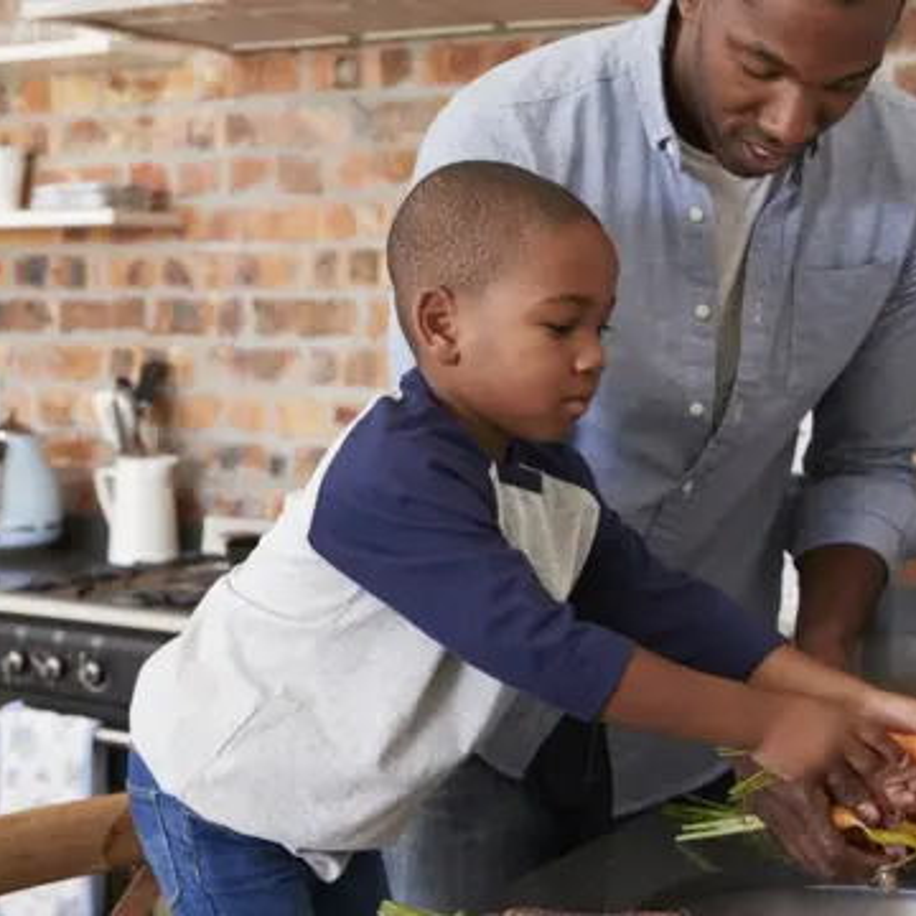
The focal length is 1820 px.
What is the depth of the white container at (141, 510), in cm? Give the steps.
Edges: (136, 455), (136, 566)
Physical size ≈ 19.9 cm
Apparent size = 566 - 455 = 111 px
Distance from the camera = focal length × physical size / apparent size = 1820 × 19.9 / 111 = 326.3 cm
